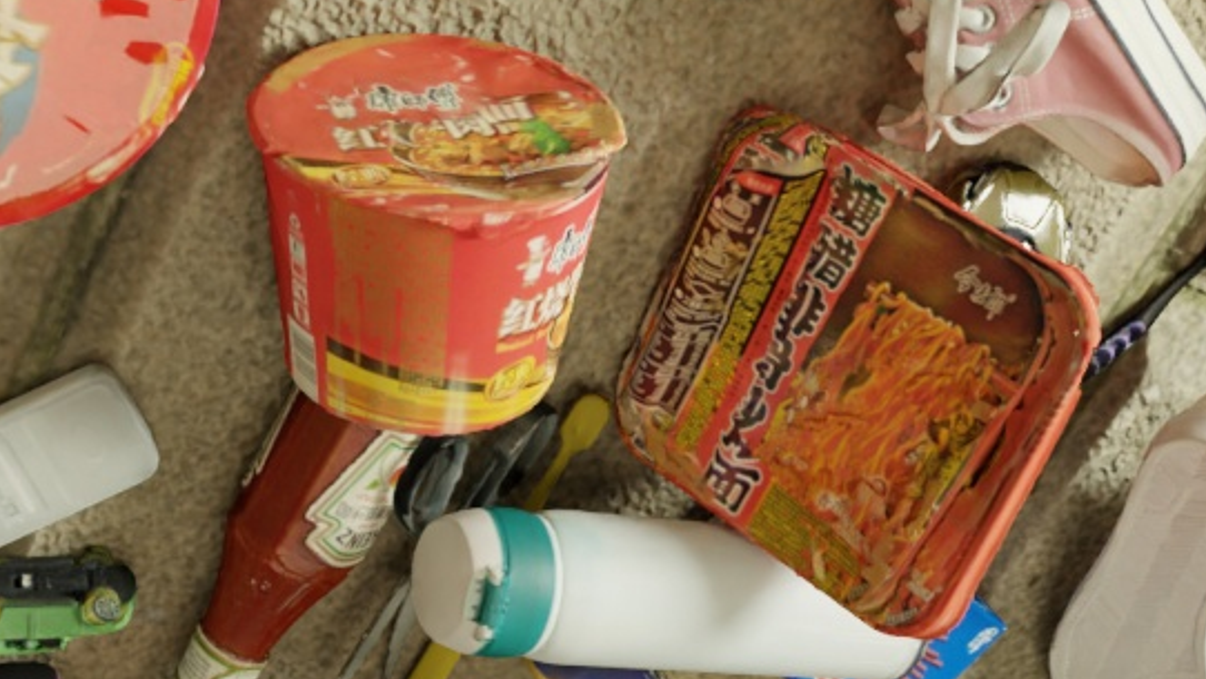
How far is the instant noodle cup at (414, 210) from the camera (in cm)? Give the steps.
Edge pixels: (436, 35), (436, 436)
Physical span: about 15.2 cm
Apparent span = 436 - 35 = 401 px
Focal length: about 2040 px
Distance = focal length * physical span / apparent span = 2040 * 15.2 / 401 = 77.3 cm
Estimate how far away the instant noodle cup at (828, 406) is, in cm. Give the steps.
Edge pixels: (663, 275), (1037, 480)
Physical span: about 17.4 cm
Apparent span = sqrt((1037 - 663)^2 + (480 - 275)^2) = 426 px
Distance = focal length * physical span / apparent span = 2040 * 17.4 / 426 = 83.3 cm
